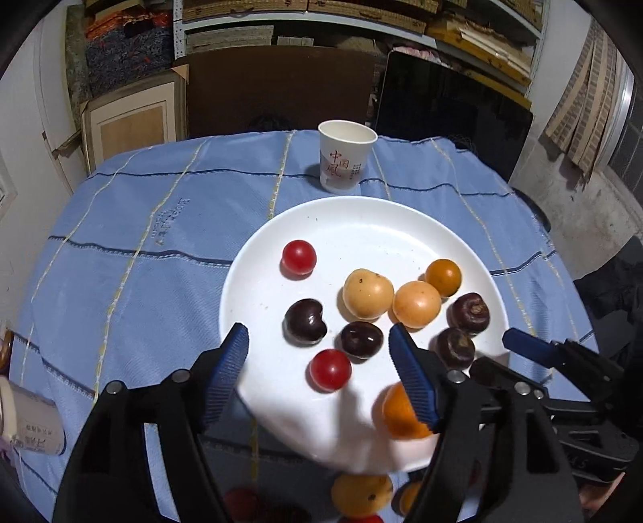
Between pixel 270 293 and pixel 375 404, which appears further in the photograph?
pixel 270 293

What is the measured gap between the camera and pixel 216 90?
2.681 feet

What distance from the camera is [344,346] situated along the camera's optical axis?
17.4 cm

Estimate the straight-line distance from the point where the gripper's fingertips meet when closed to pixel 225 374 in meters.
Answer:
0.059

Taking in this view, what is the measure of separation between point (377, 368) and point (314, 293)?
0.277 feet

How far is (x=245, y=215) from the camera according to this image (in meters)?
0.277

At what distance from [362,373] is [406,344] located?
0.097 metres

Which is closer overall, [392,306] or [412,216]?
[392,306]

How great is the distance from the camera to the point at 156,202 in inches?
11.01

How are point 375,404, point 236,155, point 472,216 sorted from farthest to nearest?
point 236,155
point 472,216
point 375,404

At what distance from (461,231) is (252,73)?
1.037m

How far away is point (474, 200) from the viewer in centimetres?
35.8

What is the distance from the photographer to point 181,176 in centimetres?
31.9

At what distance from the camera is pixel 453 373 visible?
74 mm

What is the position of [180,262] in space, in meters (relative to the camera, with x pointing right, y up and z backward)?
(-0.141, 0.003, -0.226)

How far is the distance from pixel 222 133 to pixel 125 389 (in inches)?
46.35

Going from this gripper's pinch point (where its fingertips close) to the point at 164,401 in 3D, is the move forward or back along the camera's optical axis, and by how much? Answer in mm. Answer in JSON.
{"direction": "back", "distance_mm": 72}

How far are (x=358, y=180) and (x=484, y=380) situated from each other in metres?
0.271

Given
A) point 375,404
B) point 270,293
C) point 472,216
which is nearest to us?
point 375,404

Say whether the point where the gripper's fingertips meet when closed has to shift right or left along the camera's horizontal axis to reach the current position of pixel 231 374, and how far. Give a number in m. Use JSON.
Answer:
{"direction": "left", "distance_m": 0.035}

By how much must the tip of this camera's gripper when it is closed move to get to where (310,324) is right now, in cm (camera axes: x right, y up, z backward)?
(-0.5, -0.7, -4.3)

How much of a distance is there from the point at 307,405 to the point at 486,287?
205 mm

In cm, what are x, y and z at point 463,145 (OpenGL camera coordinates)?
(75.7, 62.2, -101.7)

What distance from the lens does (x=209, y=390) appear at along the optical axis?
0.068 metres

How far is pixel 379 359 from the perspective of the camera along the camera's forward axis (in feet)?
0.614

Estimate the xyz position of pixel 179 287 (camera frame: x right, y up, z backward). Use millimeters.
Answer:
(-132, -21, -210)

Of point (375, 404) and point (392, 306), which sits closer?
point (375, 404)
